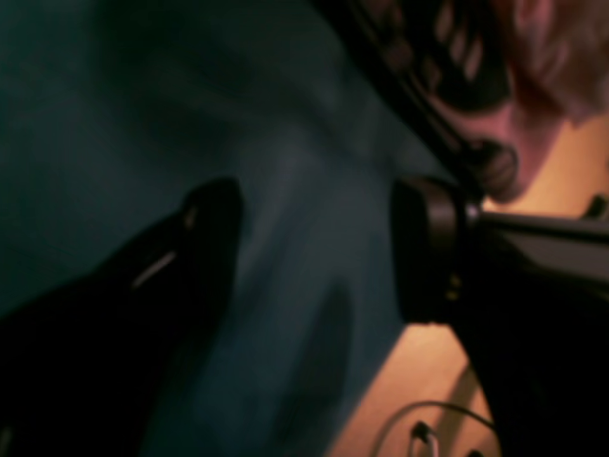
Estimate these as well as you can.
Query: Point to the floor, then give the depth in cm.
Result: (415, 381), 16 centimetres
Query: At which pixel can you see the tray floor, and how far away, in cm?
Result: no tray floor in view
